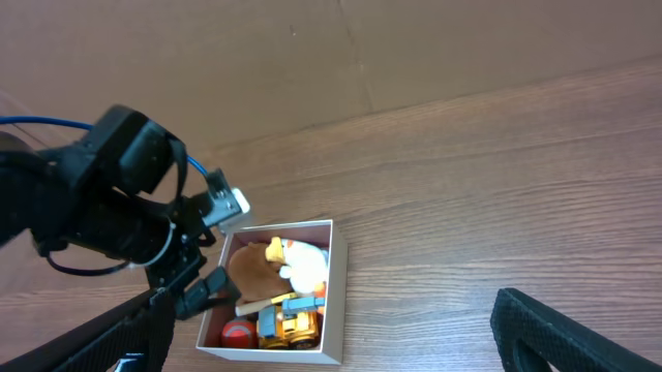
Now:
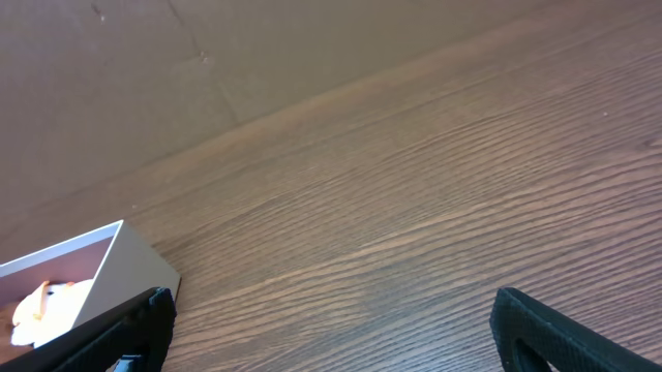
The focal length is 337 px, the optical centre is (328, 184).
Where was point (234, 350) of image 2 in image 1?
[389, 303]
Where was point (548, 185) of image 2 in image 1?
[605, 256]
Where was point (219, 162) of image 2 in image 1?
[361, 151]
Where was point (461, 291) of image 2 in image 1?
hidden
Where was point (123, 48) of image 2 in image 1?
[303, 54]
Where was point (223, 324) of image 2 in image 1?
[381, 286]
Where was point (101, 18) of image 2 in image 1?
[294, 34]
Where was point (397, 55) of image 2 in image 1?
[523, 78]
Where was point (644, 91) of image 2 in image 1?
out of view
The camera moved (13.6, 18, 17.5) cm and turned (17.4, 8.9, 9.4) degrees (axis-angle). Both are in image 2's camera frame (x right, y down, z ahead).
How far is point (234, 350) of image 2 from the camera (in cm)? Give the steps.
Same point in image 1: (389, 303)
Lens distortion: small
Without the rotation = (389, 303) rotated by (-17.4, -8.9, -9.4) degrees = (372, 422)
Parallax in x = 372 - 234 = 138 px
Pixels from centre = 372 - 328 = 44 px
Depth = (focal length * move right - pixels from centre * move ahead) / parallax = (337 * 13.6 - 44 * 17.5) / 138 = (4583.2 - 770) / 138 = 3813.2 / 138 = 27.6 cm
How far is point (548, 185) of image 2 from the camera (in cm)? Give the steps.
Same point in image 1: (605, 256)
Lens distortion: small
Without the rotation = (605, 256) rotated by (-17.4, -8.9, -9.4) degrees = (562, 315)
Parallax in y = 315 - 185 = 130 px
Pixels from centre = 315 - 184 = 131 px
Depth = (focal length * move down - pixels from centre * move ahead) / parallax = (337 * 18 - 131 * 17.5) / 130 = (6066 - 2292.5) / 130 = 3773.5 / 130 = 29.0 cm
